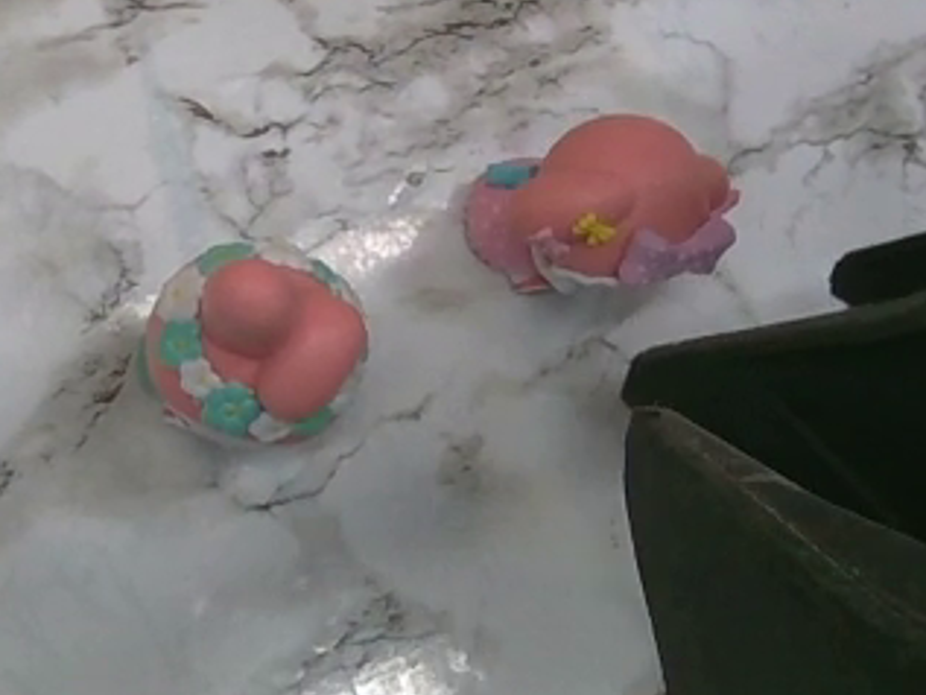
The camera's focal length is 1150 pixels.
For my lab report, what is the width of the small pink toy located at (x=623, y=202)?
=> 3.6 cm
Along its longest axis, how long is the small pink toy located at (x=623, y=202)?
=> 6.4 cm
